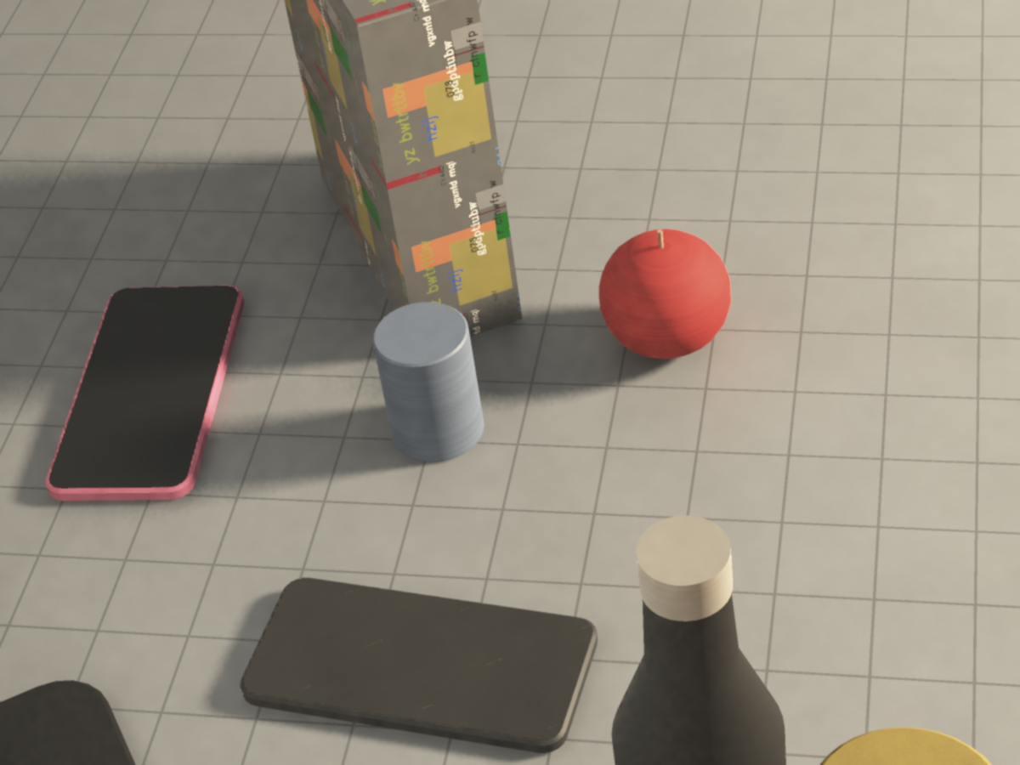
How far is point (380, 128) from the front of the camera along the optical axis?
1.011 m

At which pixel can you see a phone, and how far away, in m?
(422, 664), 0.946 m

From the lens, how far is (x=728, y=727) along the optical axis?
71.0 cm

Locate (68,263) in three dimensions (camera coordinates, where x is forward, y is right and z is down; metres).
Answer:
(1.198, -0.247, -0.067)

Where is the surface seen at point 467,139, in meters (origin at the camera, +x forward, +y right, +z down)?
(1.034, -0.021, -0.117)

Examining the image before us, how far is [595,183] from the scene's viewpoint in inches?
47.18

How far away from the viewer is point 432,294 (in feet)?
3.565

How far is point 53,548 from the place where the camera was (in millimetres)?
1035

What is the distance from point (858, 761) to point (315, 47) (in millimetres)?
514

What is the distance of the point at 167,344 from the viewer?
112.4 centimetres

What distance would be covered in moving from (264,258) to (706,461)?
295 mm

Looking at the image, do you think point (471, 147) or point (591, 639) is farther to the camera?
point (471, 147)

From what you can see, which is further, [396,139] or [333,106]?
[333,106]

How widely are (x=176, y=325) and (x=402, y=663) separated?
0.276 metres

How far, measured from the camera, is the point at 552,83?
1273mm

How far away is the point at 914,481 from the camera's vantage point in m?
1.005

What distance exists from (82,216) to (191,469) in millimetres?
240

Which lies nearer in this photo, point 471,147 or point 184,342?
point 471,147
